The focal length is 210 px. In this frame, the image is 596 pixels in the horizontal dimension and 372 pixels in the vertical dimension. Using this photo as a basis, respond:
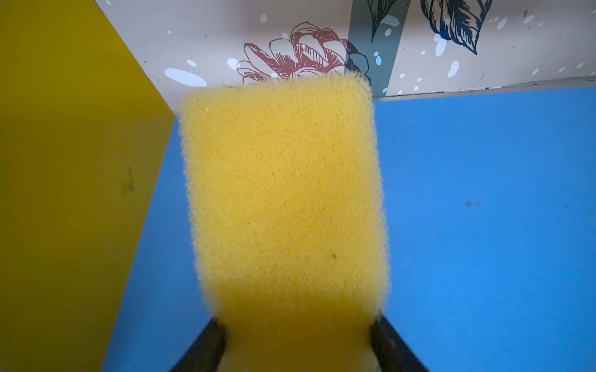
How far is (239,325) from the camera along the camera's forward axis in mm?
68

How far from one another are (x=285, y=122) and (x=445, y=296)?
12.4 cm

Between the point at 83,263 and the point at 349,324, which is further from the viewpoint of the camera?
the point at 83,263

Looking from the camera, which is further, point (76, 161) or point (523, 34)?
point (523, 34)

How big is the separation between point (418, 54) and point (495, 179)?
0.996ft

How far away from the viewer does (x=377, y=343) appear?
7.0 cm

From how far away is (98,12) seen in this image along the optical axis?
0.383ft

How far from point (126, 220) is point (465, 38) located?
1.638 ft

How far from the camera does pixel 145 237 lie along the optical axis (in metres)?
0.14

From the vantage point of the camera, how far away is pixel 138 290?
123 millimetres

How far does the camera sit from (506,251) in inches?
4.85

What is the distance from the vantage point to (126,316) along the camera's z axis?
11.7 cm

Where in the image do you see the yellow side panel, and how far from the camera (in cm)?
(64, 161), 9.6 cm

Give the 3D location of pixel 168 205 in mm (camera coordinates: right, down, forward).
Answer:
(-90, 15, 147)

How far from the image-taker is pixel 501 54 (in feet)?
1.21

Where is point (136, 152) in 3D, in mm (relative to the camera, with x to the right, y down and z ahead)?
(-106, -18, 138)

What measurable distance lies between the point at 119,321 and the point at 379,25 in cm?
42.5

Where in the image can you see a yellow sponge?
(283,199)

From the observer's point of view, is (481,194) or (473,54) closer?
(481,194)
